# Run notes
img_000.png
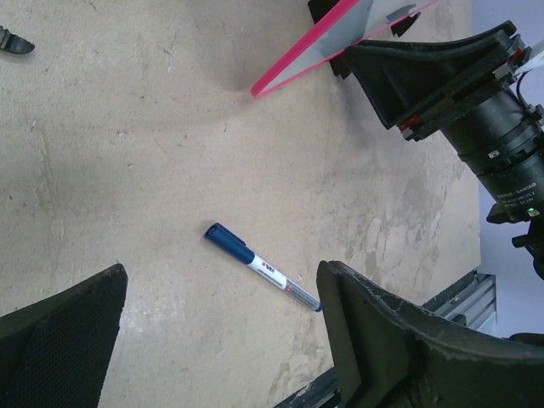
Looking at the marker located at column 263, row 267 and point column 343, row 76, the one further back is point column 343, row 76.
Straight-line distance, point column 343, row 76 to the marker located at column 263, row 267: 0.205 m.
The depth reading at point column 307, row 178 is 0.324 m.
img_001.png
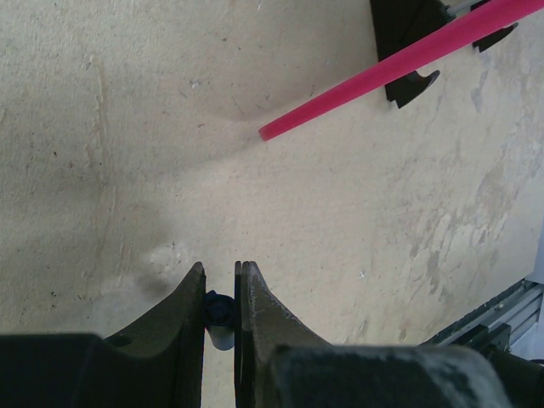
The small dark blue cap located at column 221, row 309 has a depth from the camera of 0.120 m.
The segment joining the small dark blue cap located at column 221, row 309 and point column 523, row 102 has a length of 0.506 m.
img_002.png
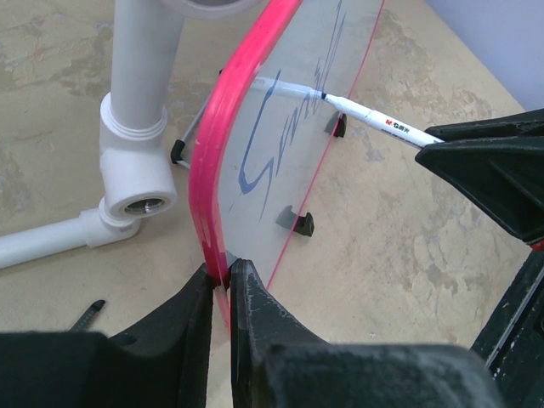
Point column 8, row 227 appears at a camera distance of 0.300 m.
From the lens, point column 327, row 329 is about 0.378 m away.
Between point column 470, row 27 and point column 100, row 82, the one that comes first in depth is point column 100, row 82.
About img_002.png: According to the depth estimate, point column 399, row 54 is 0.593 m from the camera.
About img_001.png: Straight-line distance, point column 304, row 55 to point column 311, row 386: 0.197 m.
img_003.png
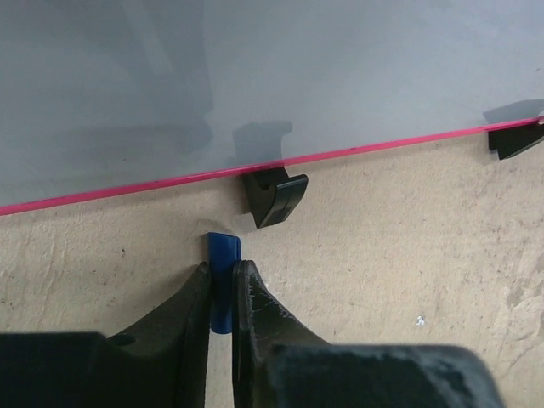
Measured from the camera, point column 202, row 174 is 0.127 m away.
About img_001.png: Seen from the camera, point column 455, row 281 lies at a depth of 0.411 m.
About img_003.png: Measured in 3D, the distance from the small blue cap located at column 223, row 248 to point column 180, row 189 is 0.029 m.
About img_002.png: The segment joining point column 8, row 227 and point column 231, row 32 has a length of 0.349 m.
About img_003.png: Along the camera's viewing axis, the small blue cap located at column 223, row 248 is 0.144 m out.
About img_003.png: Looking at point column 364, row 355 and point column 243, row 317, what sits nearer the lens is point column 364, row 355.
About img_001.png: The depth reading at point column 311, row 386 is 0.031 m.
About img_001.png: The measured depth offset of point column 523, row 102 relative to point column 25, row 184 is 0.350 m.
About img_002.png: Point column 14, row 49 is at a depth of 0.359 m.
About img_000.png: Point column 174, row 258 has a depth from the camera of 0.226 m.
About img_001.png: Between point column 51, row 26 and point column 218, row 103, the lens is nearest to point column 51, row 26.
